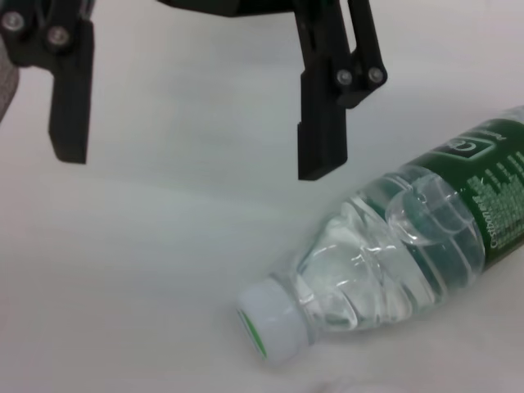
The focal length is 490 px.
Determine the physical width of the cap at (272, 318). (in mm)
23 millimetres

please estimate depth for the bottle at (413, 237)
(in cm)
20.3 centimetres

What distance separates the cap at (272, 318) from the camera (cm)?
19.0 centimetres

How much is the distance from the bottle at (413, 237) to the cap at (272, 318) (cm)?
6.6 centimetres

